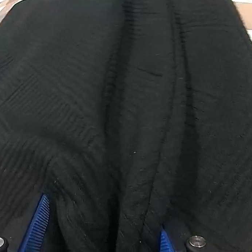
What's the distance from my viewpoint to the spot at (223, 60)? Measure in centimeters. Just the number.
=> 15.8
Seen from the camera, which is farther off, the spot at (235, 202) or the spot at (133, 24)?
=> spot at (133, 24)
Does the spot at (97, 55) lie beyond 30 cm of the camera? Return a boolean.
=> False
